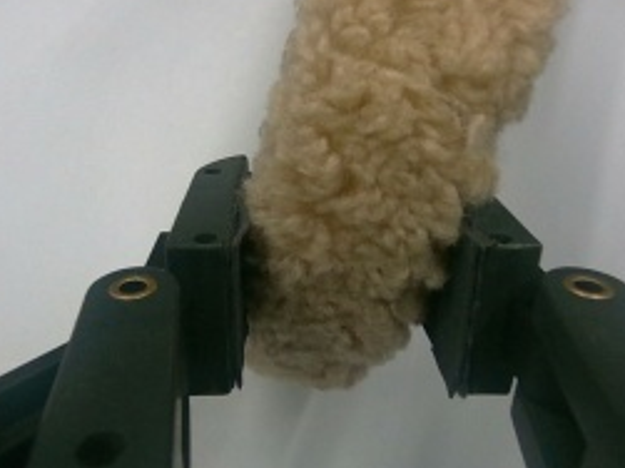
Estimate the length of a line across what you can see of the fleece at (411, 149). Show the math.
Actual span ≈ 4.1 cm
Opposite edges: (269, 105), (497, 177)
Span in pixels = √((497 - 269)² + (177 - 105)²) = 239 px
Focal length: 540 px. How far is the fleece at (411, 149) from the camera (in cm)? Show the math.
Distance from the camera = focal length · actual span / span in pixels = 540 · 4.1 / 239 = 9.3 cm
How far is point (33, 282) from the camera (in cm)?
17.3
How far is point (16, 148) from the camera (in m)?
0.211
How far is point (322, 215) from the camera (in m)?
0.089
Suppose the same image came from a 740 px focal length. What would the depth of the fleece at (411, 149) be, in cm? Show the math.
Distance from the camera = focal length · actual span / span in pixels = 740 · 4.1 / 239 = 12.7 cm
